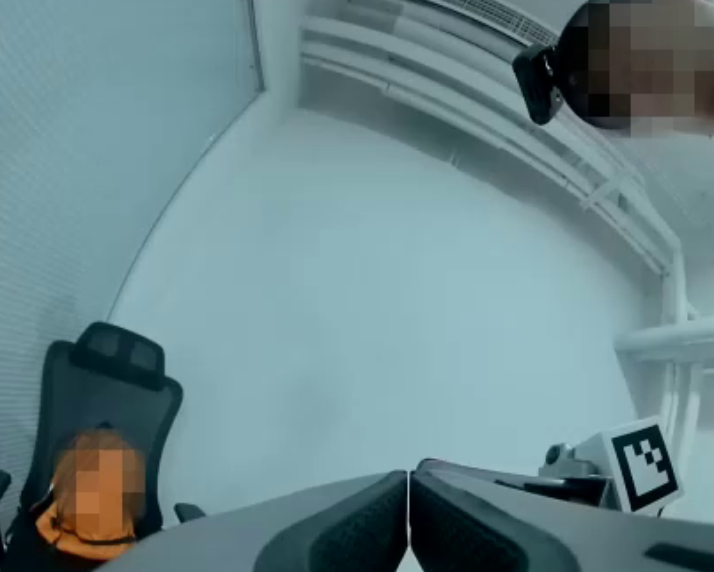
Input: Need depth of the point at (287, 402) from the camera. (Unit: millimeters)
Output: 1106 mm.
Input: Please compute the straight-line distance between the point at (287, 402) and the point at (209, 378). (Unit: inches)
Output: 14.8 in.
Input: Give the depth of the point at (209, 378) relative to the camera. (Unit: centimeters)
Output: 111.8 cm.
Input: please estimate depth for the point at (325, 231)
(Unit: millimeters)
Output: 1435 mm.
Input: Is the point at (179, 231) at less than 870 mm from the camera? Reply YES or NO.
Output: NO.
